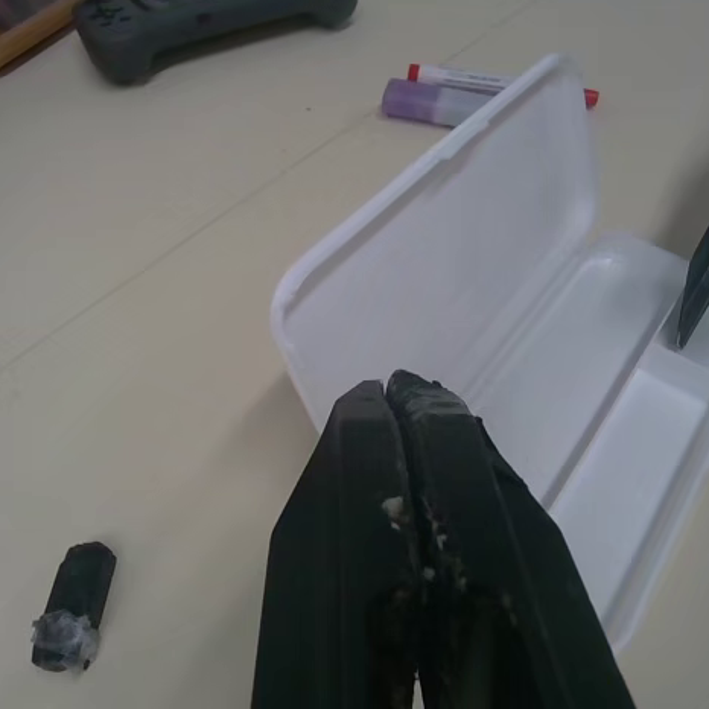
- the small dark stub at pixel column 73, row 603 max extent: 1.5 inches
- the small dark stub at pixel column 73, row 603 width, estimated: 0.7 inches
